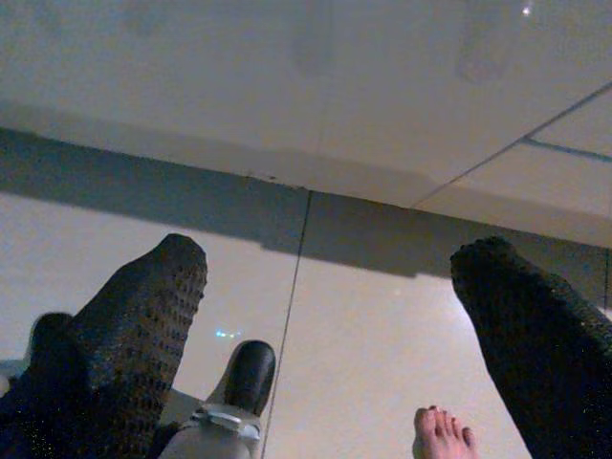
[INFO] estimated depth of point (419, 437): 60.0cm.
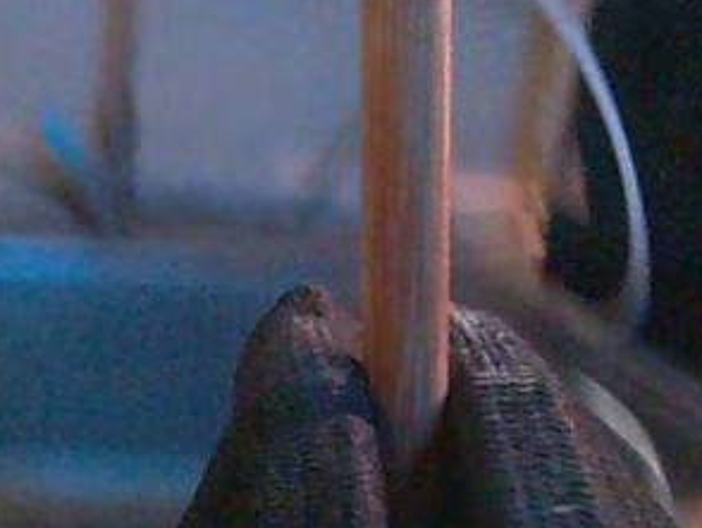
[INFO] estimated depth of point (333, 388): 7.7cm.
